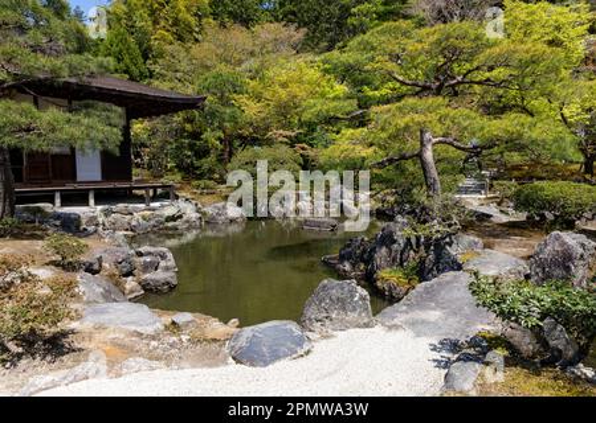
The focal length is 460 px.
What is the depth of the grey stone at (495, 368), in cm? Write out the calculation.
Endpoints: (493, 350), (495, 382)
Physical span ≈ 28.6 cm
Apparent span = sqrt((495 - 493)^2 + (382 - 350)^2) = 32 px
Distance = focal length * physical span / apparent span = 460 * 28.6 / 32 = 411.1 cm
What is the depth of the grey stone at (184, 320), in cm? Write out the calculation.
Endpoints: (172, 321), (194, 317)
Physical span ≈ 29.5 cm
Apparent span = sqrt((194 - 172)^2 + (321 - 317)^2) = 22 px
Distance = focal length * physical span / apparent span = 460 * 29.5 / 22 = 616.8 cm
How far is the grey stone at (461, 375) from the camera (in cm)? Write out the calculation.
Endpoints: (445, 376), (479, 376)
Physical span ≈ 29.3 cm
Apparent span = 479 - 445 = 34 px
Distance = focal length * physical span / apparent span = 460 * 29.3 / 34 = 396.4 cm
